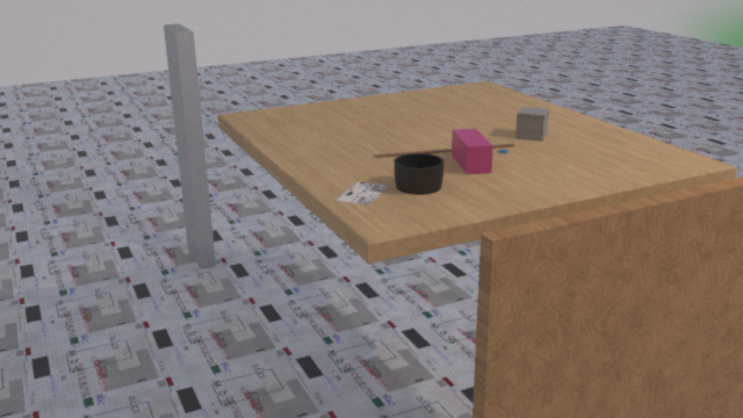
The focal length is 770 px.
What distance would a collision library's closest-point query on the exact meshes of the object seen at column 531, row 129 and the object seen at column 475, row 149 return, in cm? 12.5
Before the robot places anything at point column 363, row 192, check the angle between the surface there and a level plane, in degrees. 0
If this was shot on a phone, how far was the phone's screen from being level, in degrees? 68
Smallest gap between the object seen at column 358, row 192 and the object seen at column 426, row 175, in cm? 1.0
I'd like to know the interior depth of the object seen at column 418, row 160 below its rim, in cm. 3.9
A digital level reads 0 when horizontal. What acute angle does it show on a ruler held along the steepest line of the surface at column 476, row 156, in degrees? 90
